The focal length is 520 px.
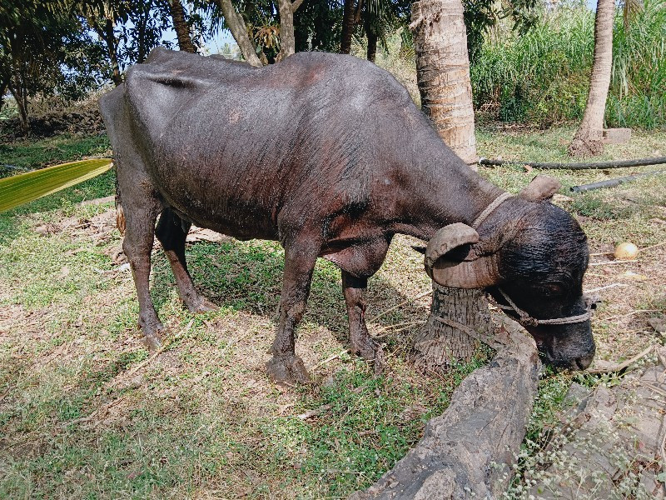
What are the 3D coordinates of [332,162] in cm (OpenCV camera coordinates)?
(0, -51, 302)

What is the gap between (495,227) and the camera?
108 inches

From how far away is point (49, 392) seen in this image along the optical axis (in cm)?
346

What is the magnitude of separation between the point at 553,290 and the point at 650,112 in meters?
10.4

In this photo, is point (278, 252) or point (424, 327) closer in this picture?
point (424, 327)

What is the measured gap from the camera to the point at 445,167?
9.78ft

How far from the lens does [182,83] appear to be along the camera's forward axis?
12.0 feet

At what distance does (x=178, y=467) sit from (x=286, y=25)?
590 centimetres

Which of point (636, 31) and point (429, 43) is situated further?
point (636, 31)

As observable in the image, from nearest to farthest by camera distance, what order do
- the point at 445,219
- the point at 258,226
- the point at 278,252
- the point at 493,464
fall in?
1. the point at 493,464
2. the point at 445,219
3. the point at 258,226
4. the point at 278,252

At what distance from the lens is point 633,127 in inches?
436

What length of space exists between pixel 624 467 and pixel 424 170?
180 cm

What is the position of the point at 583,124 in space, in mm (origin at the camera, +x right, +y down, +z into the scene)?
(4428, -2218, 9133)

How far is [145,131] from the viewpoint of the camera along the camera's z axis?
3699 millimetres

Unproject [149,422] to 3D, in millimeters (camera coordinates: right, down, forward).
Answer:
(-1144, 1076, 3215)

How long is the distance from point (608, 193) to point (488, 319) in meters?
4.16

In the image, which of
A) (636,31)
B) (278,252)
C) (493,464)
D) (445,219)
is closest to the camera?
(493,464)

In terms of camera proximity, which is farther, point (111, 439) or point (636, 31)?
point (636, 31)

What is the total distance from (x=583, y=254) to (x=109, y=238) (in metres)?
5.17

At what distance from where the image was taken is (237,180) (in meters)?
3.41

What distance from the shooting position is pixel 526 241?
263 centimetres

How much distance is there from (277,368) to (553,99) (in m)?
11.5

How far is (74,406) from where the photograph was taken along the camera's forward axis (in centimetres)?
337
